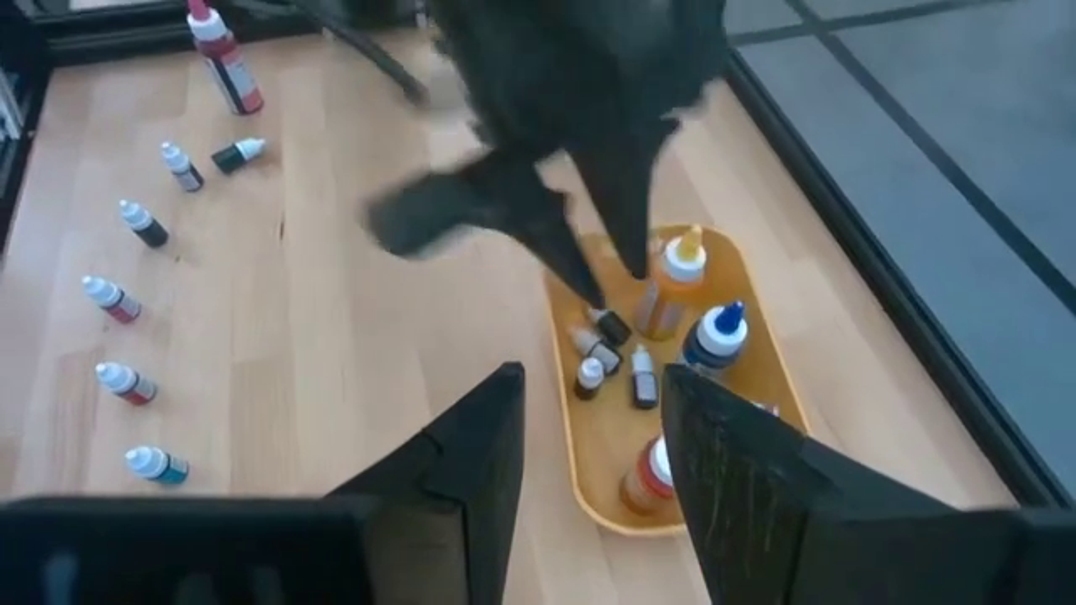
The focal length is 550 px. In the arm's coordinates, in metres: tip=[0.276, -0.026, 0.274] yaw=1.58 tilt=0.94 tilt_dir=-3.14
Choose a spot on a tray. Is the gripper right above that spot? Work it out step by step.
Tray: at (611, 429)
Going straight down, the gripper lands at: (548, 575)
Error right in the image ≈ 0.047 m
Error up in the image ≈ 0.096 m
Image right, in the arm's axes = (cos(yaw), sin(yaw)) = (cos(1.58), sin(1.58)) = (-0.009, 1.000)
Image up, in the arm's axes = (-sin(yaw), cos(yaw)) = (-1.000, -0.009)
Move = error right × image right + error up × image up = 0.047 × (-0.009, 1.000) + 0.096 × (-1.000, -0.009) = (-0.096, 0.046) m
New position = tip + move = (0.276, -0.026) + (-0.096, 0.046) = (0.180, 0.020) m
Distance to move = √((-0.096)² + 0.046²) = 0.106 m
Lined up (within 0.02 m)? 0.106 ≥ 0.02, so no
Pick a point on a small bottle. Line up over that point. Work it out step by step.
Small bottle: at (103, 291)
Going straight down, the gripper lands at: (548, 575)
Error right in the image ≈ -0.334 m
Error up in the image ≈ 0.184 m
Image right, in the arm's axes = (cos(yaw), sin(yaw)) = (cos(1.58), sin(1.58)) = (-0.009, 1.000)
Image up, in the arm's axes = (-sin(yaw), cos(yaw)) = (-1.000, -0.009)
Move = error right × image right + error up × image up = -0.334 × (-0.009, 1.000) + 0.184 × (-1.000, -0.009) = (-0.181, -0.336) m
New position = tip + move = (0.276, -0.026) + (-0.181, -0.336) = (0.095, -0.362) m
Distance to move = √((-0.181)² + (-0.336)²) = 0.382 m
Lined up to begin with (within 0.02 m)? 0.382 ≥ 0.02, so no
